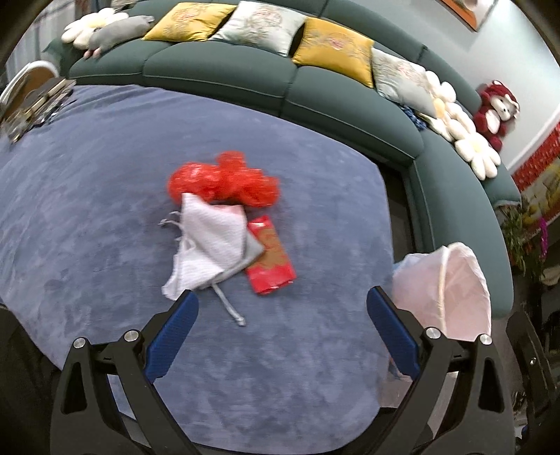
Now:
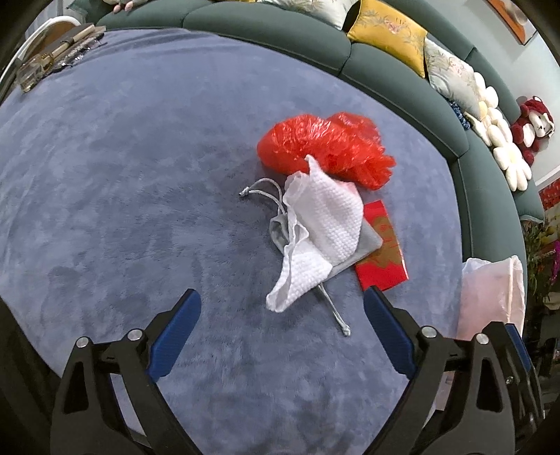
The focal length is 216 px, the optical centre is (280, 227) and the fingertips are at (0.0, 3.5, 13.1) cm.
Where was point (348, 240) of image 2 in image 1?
[232, 249]
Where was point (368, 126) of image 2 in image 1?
[240, 160]
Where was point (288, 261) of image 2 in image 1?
[177, 265]
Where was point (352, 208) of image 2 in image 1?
[229, 225]
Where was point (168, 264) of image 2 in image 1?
[116, 273]
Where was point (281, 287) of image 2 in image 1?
[172, 281]
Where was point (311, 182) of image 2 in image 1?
[186, 211]
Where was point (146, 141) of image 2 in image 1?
[103, 192]
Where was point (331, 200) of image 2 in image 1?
[206, 221]
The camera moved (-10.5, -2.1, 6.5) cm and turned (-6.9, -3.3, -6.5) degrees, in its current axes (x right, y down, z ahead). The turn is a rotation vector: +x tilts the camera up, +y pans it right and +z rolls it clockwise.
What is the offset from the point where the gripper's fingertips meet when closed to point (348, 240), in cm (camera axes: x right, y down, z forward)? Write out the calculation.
In image 1: (232, 249)
Lens distortion: small
With the camera's turn undone = (232, 249) rotated by (6.9, 3.3, 6.5) degrees = (244, 218)
Shift in x = 244 - 348 = -104 px
Pixels from centre = 244 - 280 = -36 px
Depth = (focal length * move right - pixels from centre * move ahead) / shift = (216 * (-10.5) - (-36) * 6.5) / (-104) = (-2268 - (-234)) / (-104) = -2034 / (-104) = 19.6 cm
Right of the camera ≈ 6.4 cm
Down from the camera ≈ 1.2 cm
From the fingertips = (right, down, depth) - fingertips = (6.4, 1.2, 19.6) - (0.0, 3.5, 13.1) = (6.4, -2.3, 6.5) cm
Would closing now pinch that exact spot? no
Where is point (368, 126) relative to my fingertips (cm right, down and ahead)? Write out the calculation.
In image 1: (240, 160)
Lens distortion: too large to triangulate
Depth by eye ≈ 17.2 cm
Right of the camera ≈ 8.1 cm
Down from the camera ≈ -9.3 cm
From the fingertips = (right, down, depth) - fingertips = (8.1, -9.3, 17.2) - (0.0, 3.5, 13.1) = (8.1, -12.8, 4.1) cm
Would closing now pinch that exact spot? no
